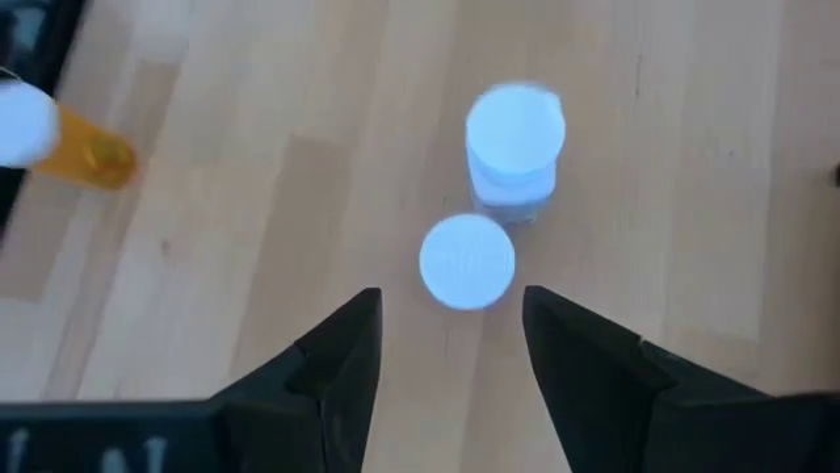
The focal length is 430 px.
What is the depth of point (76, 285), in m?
0.27
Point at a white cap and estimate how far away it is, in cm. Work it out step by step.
Location: (467, 256)
Edge pixels: (466, 214), (466, 309)
Size in the image = 309 - 214 = 95 px
Physical size: about 3.7 cm
Distance = focal length * physical size / size in the image = 430 * 3.7 / 95 = 16.7 cm
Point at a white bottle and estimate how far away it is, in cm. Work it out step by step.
Location: (515, 118)
Edge pixels: (466, 153), (559, 153)
Size in the image = 559 - 466 = 93 px
Physical size: about 3.6 cm
Distance = focal length * physical size / size in the image = 430 * 3.6 / 93 = 16.6 cm
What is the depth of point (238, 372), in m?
0.24
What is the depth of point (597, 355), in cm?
7.2
